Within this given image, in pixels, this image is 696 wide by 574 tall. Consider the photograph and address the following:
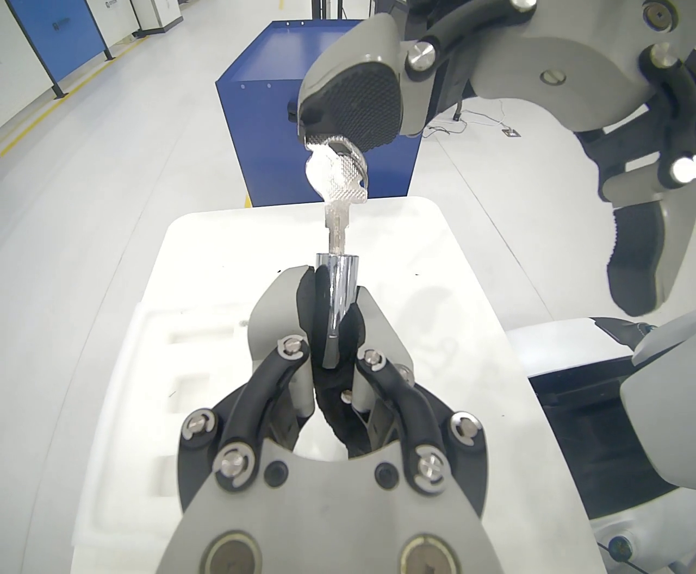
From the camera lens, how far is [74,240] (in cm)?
137.5

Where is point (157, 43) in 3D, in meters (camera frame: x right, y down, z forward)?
(-2.827, -3.998, 3.802)

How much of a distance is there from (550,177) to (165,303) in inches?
92.33

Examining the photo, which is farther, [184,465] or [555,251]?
[555,251]

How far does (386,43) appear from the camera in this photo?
0.254ft

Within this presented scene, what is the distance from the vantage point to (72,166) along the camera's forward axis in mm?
1810

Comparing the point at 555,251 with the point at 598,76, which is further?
the point at 555,251

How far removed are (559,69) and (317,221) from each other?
502mm

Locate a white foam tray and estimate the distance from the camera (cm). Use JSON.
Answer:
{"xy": [125, 379], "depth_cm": 33.5}

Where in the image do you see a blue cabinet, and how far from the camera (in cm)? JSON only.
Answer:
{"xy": [260, 107], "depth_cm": 50.0}

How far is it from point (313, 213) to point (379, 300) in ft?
0.86

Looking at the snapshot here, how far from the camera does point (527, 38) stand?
0.07m

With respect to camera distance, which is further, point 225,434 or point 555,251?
point 555,251

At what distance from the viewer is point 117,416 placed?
308mm

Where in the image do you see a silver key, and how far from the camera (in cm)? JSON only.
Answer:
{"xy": [339, 181], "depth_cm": 10.9}

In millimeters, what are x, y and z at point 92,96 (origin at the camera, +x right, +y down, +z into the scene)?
(-2704, -2192, 2636)

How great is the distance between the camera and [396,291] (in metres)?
0.46

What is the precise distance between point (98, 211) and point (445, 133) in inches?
99.36

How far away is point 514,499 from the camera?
0.925ft

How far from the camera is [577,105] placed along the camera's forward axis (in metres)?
0.09
